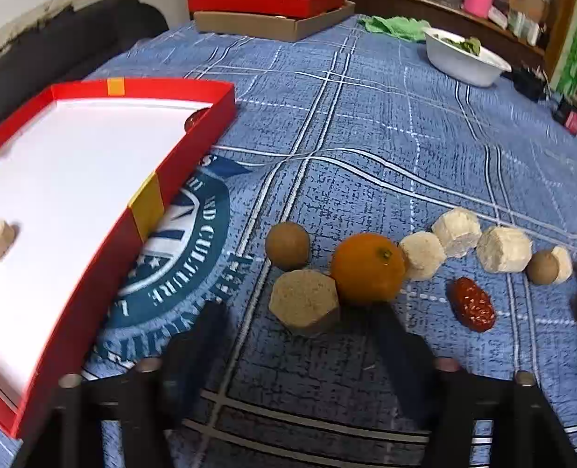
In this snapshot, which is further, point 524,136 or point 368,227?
point 524,136

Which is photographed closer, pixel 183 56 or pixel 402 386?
pixel 402 386

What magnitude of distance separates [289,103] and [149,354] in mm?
219

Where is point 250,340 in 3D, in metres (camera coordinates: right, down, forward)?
(-0.016, 0.045, 0.116)

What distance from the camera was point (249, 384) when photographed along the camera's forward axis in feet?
0.343

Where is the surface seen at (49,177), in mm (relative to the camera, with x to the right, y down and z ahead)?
(-186, -44, 164)

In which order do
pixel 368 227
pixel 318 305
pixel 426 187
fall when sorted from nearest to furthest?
pixel 318 305 → pixel 368 227 → pixel 426 187

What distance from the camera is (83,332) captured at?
0.099 m

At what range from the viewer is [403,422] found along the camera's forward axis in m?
0.093

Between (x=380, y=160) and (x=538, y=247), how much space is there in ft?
0.445

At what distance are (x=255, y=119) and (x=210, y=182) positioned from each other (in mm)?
79

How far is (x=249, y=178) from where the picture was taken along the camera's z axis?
0.529 feet

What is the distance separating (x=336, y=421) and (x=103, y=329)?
114 mm

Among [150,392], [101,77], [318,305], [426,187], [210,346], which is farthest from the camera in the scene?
[101,77]

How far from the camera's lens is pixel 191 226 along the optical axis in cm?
14.3

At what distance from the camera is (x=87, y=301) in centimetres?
10.0

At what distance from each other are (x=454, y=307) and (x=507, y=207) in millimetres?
110

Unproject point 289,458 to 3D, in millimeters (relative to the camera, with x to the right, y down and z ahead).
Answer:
(0, 85, 85)

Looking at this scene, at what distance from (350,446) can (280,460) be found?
27mm

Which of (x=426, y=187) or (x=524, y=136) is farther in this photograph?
(x=524, y=136)

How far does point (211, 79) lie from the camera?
10.61 inches

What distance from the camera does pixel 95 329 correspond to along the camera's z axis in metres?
0.108

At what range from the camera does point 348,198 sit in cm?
16.5
